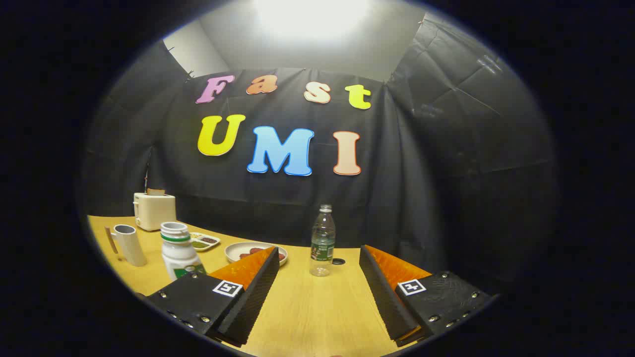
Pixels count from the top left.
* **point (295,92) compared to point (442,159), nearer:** point (442,159)
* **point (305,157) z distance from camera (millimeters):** 836
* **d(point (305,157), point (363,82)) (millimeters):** 819
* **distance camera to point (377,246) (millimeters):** 845
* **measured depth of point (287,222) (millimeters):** 797
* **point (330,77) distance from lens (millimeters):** 909
